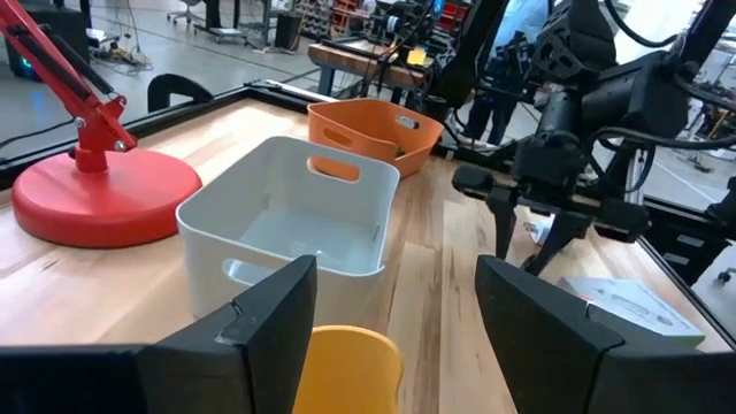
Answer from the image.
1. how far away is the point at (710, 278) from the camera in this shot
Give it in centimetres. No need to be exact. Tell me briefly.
The point at (710, 278) lies at roughly 261 centimetres from the camera.
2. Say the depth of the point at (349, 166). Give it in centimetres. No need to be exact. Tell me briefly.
The z-distance from the camera to the point at (349, 166) is 42 centimetres.
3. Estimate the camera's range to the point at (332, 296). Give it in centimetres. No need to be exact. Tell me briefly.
Looking through the camera, the point at (332, 296) is about 23 centimetres away.
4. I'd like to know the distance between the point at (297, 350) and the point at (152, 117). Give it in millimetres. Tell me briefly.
Straight-line distance, the point at (297, 350) to the point at (152, 117): 541 millimetres.
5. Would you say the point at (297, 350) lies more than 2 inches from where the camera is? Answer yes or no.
Yes
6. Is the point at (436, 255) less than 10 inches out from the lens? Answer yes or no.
No
